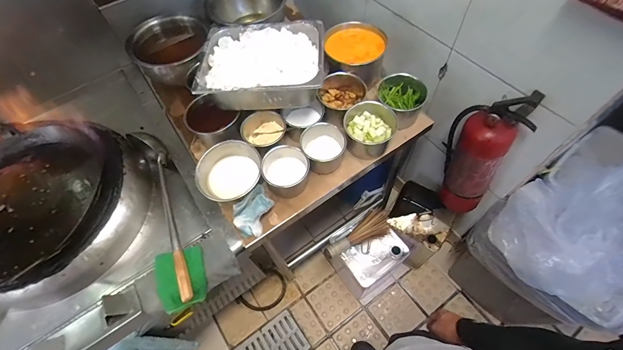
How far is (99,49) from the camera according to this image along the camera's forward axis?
103.9 cm

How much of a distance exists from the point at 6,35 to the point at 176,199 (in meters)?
0.72

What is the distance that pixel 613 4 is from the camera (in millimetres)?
471

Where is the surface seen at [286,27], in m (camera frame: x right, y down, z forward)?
(-0.068, -0.408, 0.825)

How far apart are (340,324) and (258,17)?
4.311 feet

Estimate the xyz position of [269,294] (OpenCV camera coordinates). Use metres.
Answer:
(-0.201, 0.568, 1.418)

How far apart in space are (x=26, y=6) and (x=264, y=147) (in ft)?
2.79

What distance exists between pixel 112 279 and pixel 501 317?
1429 mm

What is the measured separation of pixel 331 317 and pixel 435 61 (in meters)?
1.12

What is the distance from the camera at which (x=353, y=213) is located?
5.081 feet

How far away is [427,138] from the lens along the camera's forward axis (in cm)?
116.4

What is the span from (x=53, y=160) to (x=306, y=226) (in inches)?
42.00

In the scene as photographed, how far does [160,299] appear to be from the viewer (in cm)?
71.3

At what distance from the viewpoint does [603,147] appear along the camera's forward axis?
98.6 centimetres

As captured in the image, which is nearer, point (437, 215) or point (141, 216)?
point (141, 216)

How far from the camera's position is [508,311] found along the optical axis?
120.9cm

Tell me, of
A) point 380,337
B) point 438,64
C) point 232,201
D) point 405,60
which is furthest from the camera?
point 380,337

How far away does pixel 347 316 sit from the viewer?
1.33m

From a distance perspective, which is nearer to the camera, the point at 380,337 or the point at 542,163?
the point at 542,163

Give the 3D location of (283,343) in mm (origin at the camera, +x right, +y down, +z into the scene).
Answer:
(-125, 743, 1316)

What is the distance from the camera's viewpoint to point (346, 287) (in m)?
1.39

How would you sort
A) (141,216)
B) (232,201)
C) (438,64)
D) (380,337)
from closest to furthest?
(232,201), (141,216), (438,64), (380,337)

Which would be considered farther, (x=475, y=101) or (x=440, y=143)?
(x=440, y=143)
